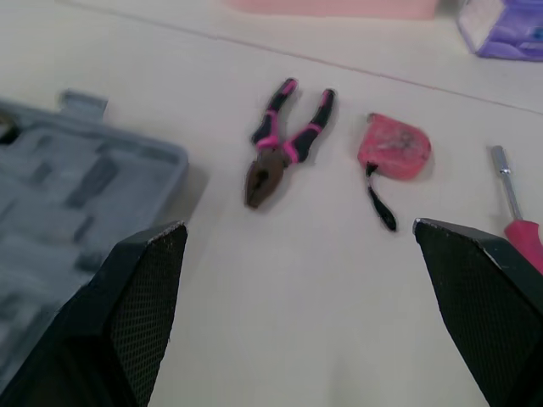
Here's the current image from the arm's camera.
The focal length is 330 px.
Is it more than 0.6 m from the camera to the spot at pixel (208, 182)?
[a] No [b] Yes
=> a
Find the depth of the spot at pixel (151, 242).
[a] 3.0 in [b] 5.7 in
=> a
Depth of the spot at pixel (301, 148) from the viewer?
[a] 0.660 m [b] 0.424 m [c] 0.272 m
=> c
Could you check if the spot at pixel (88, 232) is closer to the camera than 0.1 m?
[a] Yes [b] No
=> b
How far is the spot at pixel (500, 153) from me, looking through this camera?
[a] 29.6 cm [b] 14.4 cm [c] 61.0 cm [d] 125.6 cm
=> a
